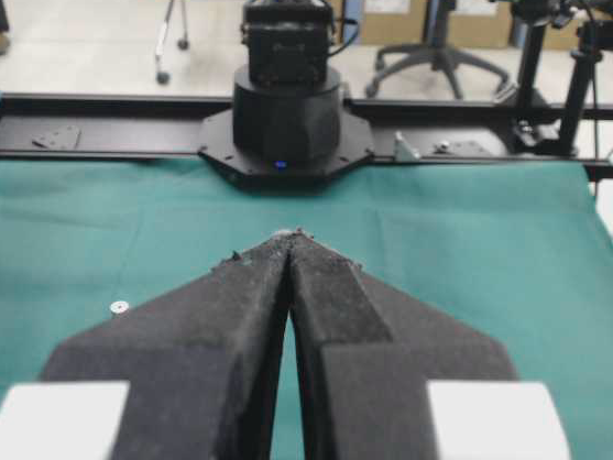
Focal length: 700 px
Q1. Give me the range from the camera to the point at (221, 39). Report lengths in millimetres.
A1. 3099 millimetres.

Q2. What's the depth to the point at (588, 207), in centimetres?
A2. 68.4 centimetres.

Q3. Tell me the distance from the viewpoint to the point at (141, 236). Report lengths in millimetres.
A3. 606 millimetres.

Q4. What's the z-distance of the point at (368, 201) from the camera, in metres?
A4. 0.672 metres.

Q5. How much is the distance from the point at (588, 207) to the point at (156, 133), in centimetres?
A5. 45.3 centimetres.

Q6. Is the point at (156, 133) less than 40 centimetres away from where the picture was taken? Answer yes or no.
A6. No.

